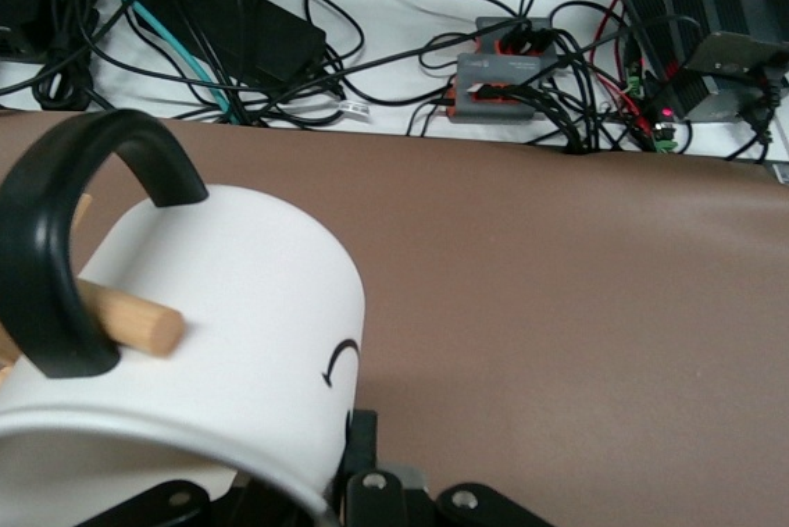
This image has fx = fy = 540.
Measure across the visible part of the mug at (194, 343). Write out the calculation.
Actual span: about 8.6 cm
Opposite edges: (6, 327), (357, 358)
Apparent span = sqrt((357 - 6)^2 + (358 - 327)^2) = 352 px
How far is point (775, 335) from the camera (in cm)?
53.9
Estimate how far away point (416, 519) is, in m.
0.112
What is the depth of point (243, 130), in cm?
51.2
